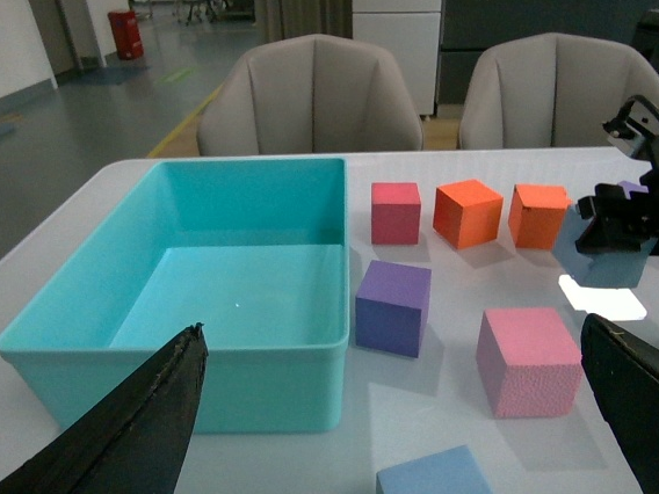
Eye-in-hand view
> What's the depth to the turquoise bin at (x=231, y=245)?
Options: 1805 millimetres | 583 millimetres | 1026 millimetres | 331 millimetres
583 millimetres
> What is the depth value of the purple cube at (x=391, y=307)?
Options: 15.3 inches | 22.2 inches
15.3 inches
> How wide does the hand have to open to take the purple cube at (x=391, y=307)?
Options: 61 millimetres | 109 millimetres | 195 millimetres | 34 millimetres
61 millimetres
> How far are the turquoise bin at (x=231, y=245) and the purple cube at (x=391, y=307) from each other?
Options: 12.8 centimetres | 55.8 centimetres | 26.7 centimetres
26.7 centimetres
